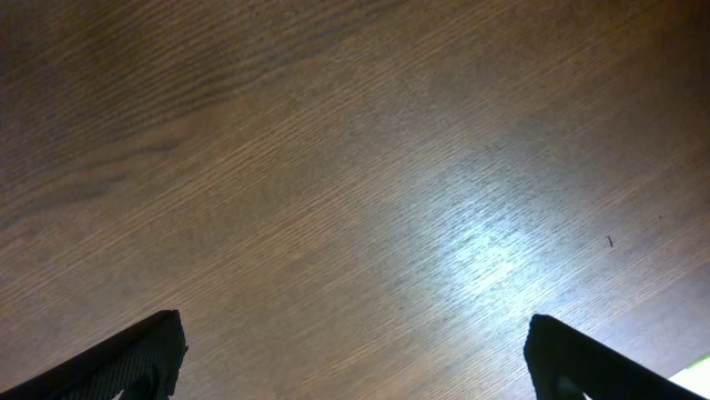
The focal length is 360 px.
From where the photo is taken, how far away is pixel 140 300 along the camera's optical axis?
0.745ft

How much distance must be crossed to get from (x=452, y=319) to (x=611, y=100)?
0.608 ft

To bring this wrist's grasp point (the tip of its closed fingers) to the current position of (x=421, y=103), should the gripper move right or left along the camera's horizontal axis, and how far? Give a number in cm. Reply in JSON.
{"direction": "right", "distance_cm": 4.3}

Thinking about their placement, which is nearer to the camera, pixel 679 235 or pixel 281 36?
pixel 281 36

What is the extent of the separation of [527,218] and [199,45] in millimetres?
235

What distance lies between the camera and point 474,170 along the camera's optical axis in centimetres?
23.6

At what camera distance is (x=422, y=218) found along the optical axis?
0.786 feet

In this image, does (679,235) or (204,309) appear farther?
(679,235)

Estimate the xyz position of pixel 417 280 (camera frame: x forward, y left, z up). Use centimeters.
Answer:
(25.1, -4.6, -5.7)

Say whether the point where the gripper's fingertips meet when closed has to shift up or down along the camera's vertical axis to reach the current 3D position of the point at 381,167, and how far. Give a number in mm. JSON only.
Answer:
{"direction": "up", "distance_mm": 55}

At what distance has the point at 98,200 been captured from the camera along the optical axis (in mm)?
209

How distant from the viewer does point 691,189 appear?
0.867 feet

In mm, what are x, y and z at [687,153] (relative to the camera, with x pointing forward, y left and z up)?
(256, -241, 32)

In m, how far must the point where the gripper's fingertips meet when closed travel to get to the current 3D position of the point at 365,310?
0.163

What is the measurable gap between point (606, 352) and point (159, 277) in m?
0.232

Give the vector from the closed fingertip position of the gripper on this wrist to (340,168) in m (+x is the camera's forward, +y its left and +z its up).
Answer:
(0.128, 0.007, 0.054)

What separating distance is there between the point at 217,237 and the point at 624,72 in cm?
28.3

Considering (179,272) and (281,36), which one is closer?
(281,36)

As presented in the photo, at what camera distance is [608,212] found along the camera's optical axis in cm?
26.0

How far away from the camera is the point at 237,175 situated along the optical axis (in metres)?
0.215

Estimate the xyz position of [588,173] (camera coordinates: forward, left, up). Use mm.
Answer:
(249, -165, 17)

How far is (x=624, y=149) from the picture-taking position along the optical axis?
248mm

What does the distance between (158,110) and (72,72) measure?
0.045 metres

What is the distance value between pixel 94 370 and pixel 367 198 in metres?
0.179

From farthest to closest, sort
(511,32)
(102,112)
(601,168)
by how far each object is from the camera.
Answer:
(601,168), (511,32), (102,112)

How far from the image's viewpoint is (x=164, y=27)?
0.191 meters

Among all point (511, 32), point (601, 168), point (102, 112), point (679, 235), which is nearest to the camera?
point (102, 112)
